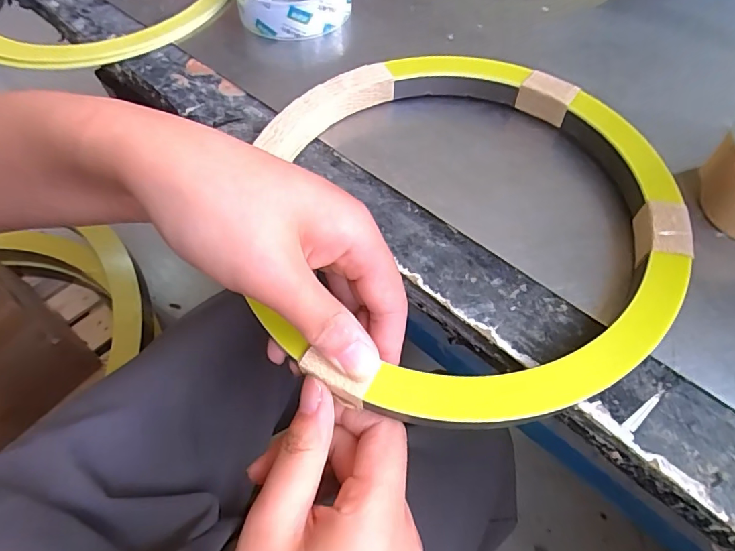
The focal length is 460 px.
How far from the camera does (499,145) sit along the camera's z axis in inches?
10.96

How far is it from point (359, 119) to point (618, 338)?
198 mm

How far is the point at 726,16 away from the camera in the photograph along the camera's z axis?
0.356 m

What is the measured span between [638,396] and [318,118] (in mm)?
223

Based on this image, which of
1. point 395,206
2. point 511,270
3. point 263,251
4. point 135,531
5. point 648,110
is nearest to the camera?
point 263,251

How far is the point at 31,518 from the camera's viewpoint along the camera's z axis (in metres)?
0.302

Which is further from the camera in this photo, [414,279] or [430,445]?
[430,445]

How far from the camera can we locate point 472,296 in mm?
223

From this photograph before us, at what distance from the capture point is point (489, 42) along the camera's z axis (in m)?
0.339

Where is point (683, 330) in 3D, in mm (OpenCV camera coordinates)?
(144, 25, 208)

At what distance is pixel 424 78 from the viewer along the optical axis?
0.944ft

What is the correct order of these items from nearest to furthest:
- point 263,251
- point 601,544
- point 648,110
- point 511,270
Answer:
1. point 263,251
2. point 511,270
3. point 648,110
4. point 601,544

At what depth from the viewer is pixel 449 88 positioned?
0.962 feet

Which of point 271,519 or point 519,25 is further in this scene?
point 519,25

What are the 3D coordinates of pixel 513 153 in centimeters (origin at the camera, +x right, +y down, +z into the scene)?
(8.8, -7.4, 27.5)

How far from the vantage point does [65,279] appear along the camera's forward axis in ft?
3.159

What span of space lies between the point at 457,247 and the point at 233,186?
0.407 ft

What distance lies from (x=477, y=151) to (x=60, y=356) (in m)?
0.782

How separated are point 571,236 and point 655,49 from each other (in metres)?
0.202

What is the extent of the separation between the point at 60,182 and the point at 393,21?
27.1 cm

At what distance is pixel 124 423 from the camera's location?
0.383 metres

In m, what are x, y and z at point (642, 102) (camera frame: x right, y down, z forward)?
(0.186, -0.117, 0.308)

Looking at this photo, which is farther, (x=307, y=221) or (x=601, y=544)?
(x=601, y=544)
